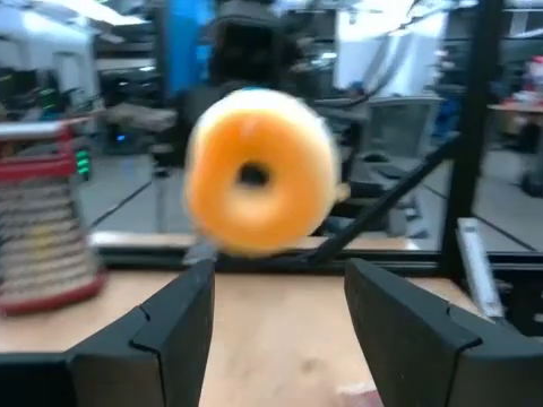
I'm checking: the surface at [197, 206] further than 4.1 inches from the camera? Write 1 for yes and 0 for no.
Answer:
1
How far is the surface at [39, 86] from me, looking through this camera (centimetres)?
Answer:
About 436.6 centimetres.
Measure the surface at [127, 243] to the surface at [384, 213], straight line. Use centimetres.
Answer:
About 47.8 centimetres.
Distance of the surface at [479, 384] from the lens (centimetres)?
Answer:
About 5.6 centimetres.
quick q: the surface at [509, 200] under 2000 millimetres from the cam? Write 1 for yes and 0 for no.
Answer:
0
